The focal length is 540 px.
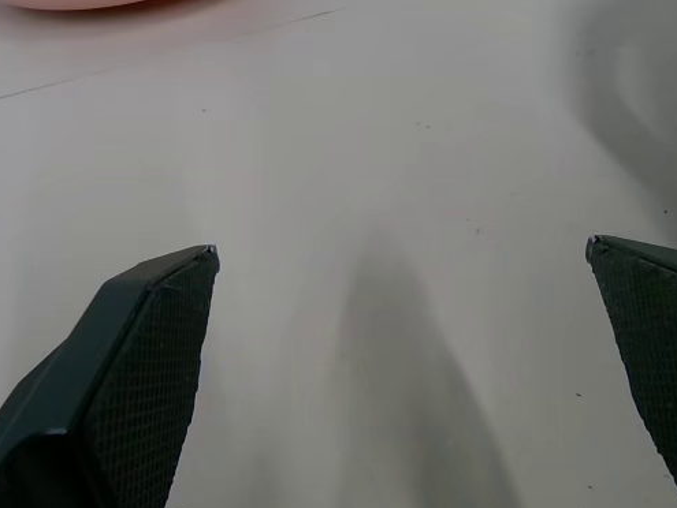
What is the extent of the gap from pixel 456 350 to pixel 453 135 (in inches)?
3.87

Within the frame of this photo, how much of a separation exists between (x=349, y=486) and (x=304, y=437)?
0.016 metres

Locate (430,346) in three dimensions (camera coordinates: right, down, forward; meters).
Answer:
(0.025, 0.025, 0.148)

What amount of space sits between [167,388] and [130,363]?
0.039ft

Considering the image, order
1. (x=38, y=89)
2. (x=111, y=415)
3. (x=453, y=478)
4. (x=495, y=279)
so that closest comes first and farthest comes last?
(x=111, y=415)
(x=453, y=478)
(x=495, y=279)
(x=38, y=89)

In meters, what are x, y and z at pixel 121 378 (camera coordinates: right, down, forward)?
(-0.025, 0.014, 0.064)

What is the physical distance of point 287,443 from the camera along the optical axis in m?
0.131

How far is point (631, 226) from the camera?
174mm

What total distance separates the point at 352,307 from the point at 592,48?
18.8cm

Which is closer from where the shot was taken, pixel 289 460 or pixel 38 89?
pixel 289 460

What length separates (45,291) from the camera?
16.7cm

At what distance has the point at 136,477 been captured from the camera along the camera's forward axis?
0.219 ft

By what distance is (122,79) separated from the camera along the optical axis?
9.79 inches

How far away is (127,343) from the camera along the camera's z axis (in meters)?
0.065

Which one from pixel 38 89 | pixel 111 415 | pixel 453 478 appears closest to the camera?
pixel 111 415

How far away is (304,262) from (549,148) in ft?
0.351

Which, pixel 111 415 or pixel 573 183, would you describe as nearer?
pixel 111 415

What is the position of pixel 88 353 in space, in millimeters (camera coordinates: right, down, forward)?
(-29, 12, 64)

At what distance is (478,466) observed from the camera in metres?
0.126

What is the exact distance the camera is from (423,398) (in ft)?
0.453

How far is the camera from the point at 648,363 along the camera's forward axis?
8.1 cm

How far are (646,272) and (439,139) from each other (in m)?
0.137
